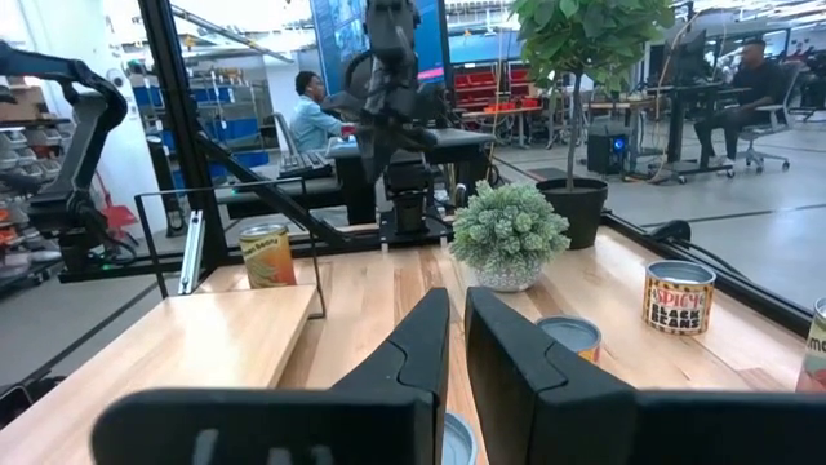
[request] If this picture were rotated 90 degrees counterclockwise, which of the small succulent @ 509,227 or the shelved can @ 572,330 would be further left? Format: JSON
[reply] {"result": "the small succulent"}
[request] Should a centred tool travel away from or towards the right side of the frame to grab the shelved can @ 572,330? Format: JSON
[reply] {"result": "towards"}
